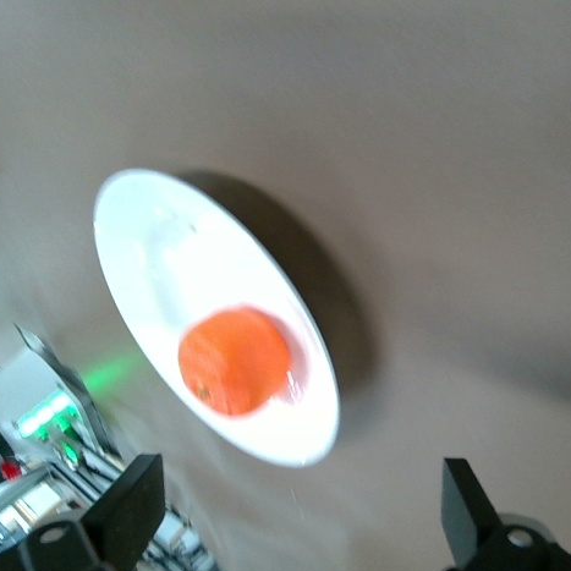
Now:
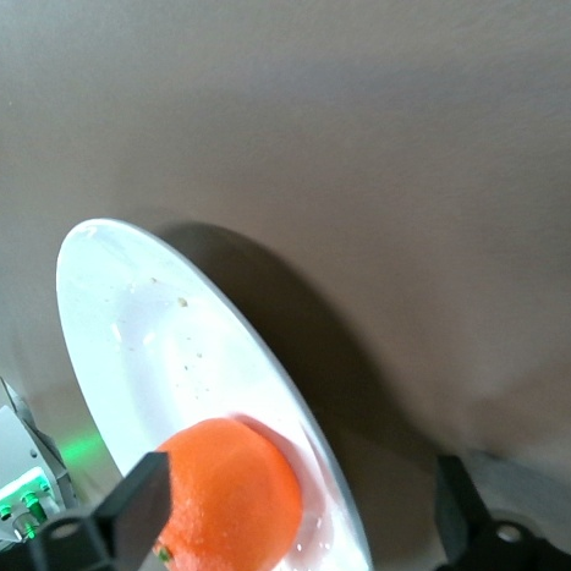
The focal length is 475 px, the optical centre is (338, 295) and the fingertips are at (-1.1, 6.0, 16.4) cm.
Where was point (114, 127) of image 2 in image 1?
[128, 102]
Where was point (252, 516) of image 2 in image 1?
[258, 363]
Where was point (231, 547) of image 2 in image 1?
[247, 382]
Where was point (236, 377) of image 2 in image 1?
[235, 274]
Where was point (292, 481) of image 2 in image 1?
[282, 342]
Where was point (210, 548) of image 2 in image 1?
[233, 383]
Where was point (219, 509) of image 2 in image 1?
[237, 358]
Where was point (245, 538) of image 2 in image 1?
[255, 377]
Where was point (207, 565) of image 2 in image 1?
[231, 393]
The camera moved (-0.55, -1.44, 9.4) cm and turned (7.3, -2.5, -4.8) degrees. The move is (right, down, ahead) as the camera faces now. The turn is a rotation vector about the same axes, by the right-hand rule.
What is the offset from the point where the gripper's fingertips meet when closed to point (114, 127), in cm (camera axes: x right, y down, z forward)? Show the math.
In image 1: (128, 102)
Lens distortion: small
Corrected for the turn = (128, 102) rotated by (-7.3, 2.5, 4.8) degrees = (174, 157)
Shift in x = 174 - 114 = 60 px
Pixels from centre = 174 - 338 = -164 px
Depth = (focal length × move right - pixels from centre × move ahead) / shift = (475 × (-0.55) - (-164) × 9.4) / 60 = (-261.25 - (-1541.6)) / 60 = 1280.35 / 60 = 21.3 cm
Right of the camera = (x - centre x) × depth / focal length = (114 - 338) × 21.3 / 475 = -10.0 cm
Down from the camera = (y - centre y) × depth / focal length = (127 - 295) × 21.3 / 475 = -7.5 cm
From the fingertips = (right, down, depth) - fingertips = (-10.0, -7.5, 21.3) - (-1.1, 6.0, 16.4) = (-8.9, -13.5, 4.9) cm
Between the fingers? no
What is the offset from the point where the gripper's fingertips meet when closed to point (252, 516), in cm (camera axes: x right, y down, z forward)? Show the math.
In image 1: (258, 363)
Lens distortion: small
Corrected for the turn = (258, 363) rotated by (-7.3, 2.5, 4.8) degrees = (269, 419)
Shift in y = 419 - 516 = -97 px
Pixels from centre = 419 - 295 = 124 px
Depth = (focal length × move down - pixels from centre × move ahead) / shift = (475 × (-1.44) - 124 × 9.4) / (-97) = (-684 - 1165.6) / (-97) = -1849.6 / (-97) = 19.1 cm
Right of the camera = (x - centre x) × depth / focal length = (252 - 338) × 19.1 / 475 = -3.5 cm
Down from the camera = (y - centre y) × depth / focal length = (516 - 295) × 19.1 / 475 = 8.9 cm
From the fingertips = (right, down, depth) - fingertips = (-3.5, 8.9, 19.1) - (-1.1, 6.0, 16.4) = (-2.4, 2.9, 2.7) cm
Between the fingers? no
